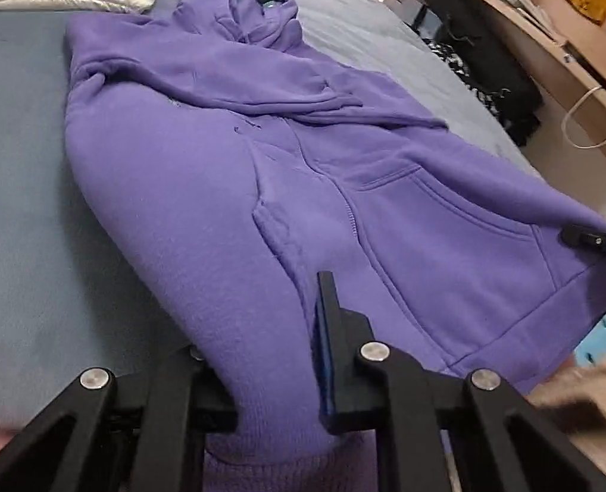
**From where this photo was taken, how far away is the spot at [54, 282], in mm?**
223 mm.

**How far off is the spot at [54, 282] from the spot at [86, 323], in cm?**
4.0 cm.

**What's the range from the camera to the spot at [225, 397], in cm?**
7.6 cm.

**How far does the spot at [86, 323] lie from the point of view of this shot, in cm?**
22.1 cm.

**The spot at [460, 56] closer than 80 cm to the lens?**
Nope.

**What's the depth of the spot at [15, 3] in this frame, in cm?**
33.0 cm.

